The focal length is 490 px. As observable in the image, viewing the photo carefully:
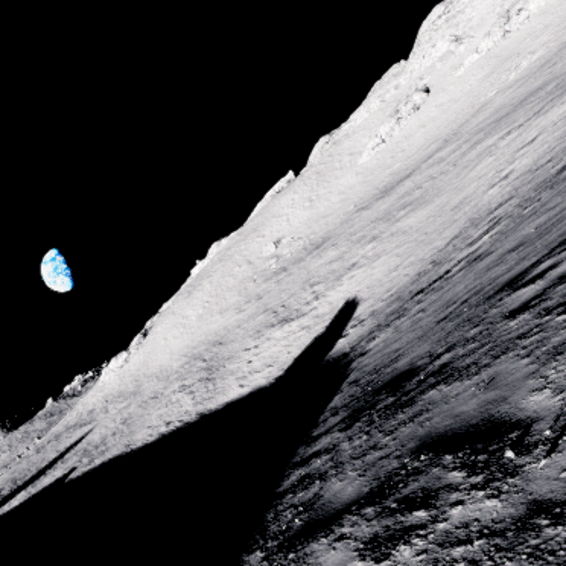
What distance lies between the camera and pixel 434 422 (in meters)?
4.78

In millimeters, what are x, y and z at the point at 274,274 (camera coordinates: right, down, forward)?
(-1316, -699, 64929)

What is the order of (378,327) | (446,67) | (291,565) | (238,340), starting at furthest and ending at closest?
(446,67)
(238,340)
(378,327)
(291,565)

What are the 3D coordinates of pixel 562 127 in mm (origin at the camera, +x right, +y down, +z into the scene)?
(12922, -7017, 25465)

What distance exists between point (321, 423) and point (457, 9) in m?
87.4

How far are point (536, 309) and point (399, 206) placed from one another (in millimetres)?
40724

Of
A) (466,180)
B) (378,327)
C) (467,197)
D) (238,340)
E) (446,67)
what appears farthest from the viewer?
(446,67)

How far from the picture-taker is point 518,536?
8.34 ft

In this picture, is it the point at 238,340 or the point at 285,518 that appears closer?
the point at 285,518

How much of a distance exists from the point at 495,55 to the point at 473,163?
3548cm

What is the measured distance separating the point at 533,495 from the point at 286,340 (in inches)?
1412

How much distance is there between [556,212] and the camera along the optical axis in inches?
474

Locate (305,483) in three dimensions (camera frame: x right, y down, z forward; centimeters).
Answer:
(29, 265, 615)

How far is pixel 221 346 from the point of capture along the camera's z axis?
51.4m

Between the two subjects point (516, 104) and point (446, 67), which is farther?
point (446, 67)

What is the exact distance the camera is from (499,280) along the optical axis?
9.44m

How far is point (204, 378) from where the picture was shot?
45014 millimetres

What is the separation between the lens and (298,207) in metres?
78.5

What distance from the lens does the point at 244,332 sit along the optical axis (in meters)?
49.4

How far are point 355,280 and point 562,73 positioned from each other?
20.7 meters

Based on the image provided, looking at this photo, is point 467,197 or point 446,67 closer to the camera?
point 467,197

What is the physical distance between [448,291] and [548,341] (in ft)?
33.7

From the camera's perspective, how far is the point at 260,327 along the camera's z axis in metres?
46.4
